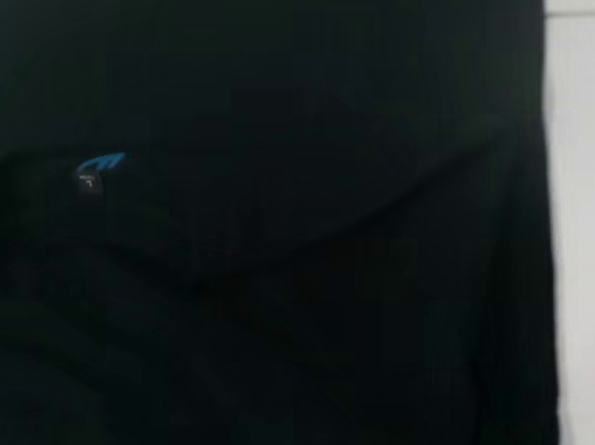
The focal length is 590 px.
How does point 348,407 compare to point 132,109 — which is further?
point 132,109

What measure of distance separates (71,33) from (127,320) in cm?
25.3

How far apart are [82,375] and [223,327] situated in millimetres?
82

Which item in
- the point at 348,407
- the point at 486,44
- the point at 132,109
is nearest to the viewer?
the point at 348,407

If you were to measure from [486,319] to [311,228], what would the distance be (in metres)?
0.10

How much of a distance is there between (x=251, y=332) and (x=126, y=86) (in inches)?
8.25

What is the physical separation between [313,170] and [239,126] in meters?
0.06

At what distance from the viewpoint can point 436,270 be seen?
10.62 inches

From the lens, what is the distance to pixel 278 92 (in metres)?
0.35

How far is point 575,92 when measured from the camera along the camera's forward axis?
0.29 meters

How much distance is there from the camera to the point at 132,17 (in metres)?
0.43

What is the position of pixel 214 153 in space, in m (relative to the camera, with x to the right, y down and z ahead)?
(-0.050, -0.041, 0.350)

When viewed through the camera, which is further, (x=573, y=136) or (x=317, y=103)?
(x=317, y=103)

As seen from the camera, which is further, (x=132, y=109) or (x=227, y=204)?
(x=132, y=109)

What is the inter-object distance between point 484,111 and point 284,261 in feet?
0.41

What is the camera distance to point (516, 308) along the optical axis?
25.1cm

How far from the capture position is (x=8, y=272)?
363mm

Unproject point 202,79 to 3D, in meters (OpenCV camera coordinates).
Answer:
(-0.061, -0.093, 0.382)

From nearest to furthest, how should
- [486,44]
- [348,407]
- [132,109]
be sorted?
[348,407]
[486,44]
[132,109]

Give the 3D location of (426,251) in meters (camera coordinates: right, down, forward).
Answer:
(0.060, 0.014, 0.275)

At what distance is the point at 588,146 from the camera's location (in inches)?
10.73

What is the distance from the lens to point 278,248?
0.30 m

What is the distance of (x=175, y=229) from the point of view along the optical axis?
0.34 m
